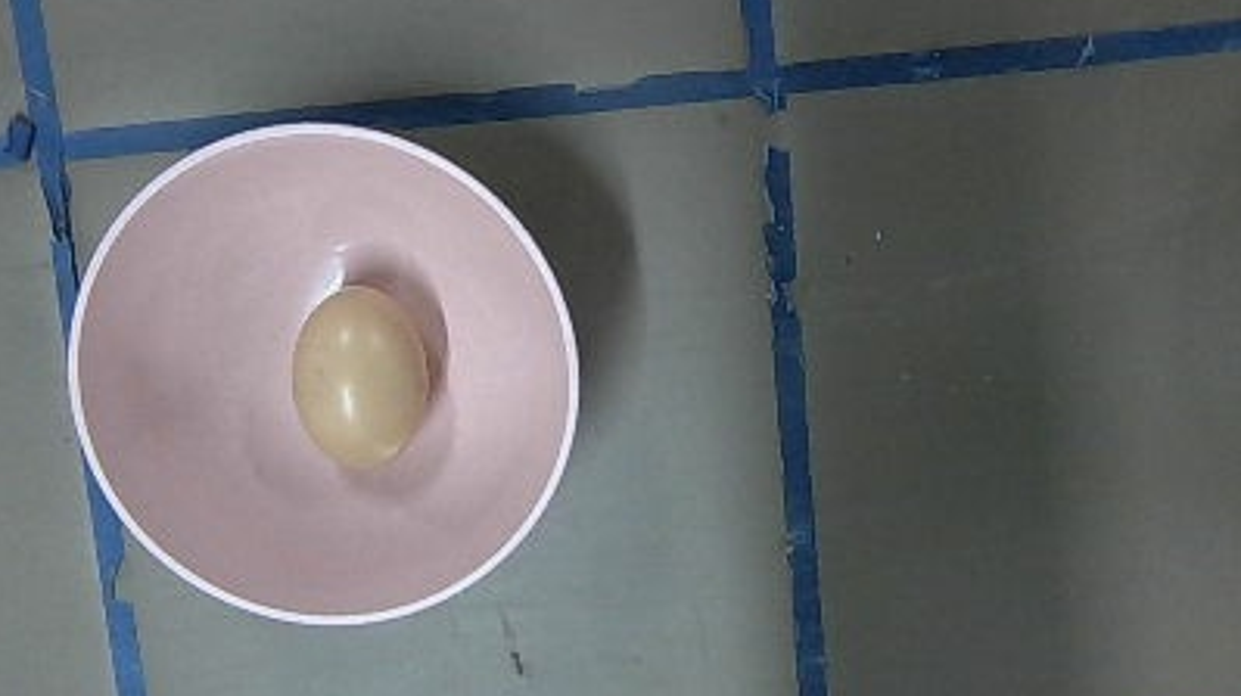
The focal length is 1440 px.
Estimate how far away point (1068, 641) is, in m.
0.500
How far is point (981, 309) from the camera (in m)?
0.483
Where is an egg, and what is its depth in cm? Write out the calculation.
Position in the image: (362, 358)
Endpoints: (360, 287), (360, 467)
Apparent span = 467 - 287 = 180 px
True span ≈ 5.7 cm
Depth = focal length * true span / apparent span = 1440 * 5.7 / 180 = 45.6 cm
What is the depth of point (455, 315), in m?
0.475
